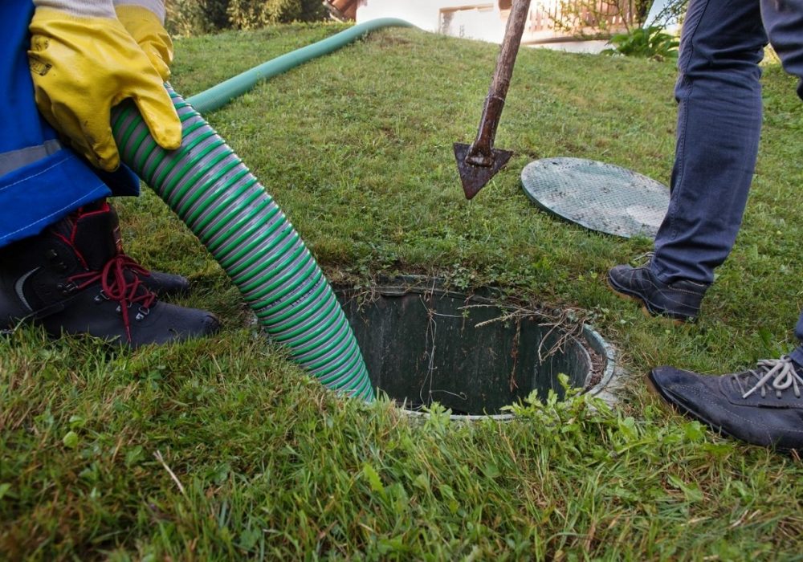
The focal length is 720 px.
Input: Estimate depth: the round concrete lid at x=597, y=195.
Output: 2.547 m.
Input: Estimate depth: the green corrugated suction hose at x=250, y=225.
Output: 1.433 m.
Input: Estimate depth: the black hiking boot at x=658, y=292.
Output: 1.775 m.
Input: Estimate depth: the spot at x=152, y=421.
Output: 1.220 m.
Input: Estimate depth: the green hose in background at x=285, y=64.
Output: 3.978 m.
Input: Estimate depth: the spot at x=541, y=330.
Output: 1.877 m.
